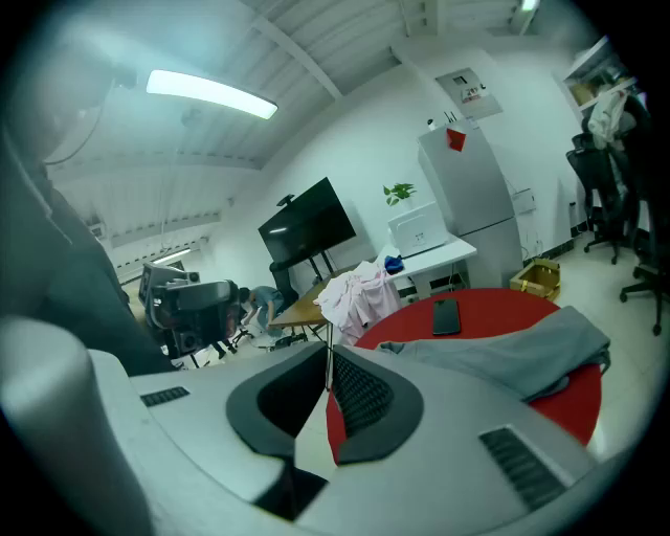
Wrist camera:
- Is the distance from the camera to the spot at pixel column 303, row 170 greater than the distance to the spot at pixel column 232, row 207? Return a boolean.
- false
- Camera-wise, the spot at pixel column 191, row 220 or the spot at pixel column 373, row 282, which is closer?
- the spot at pixel column 373, row 282
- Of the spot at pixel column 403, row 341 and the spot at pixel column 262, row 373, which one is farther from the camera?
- the spot at pixel column 403, row 341
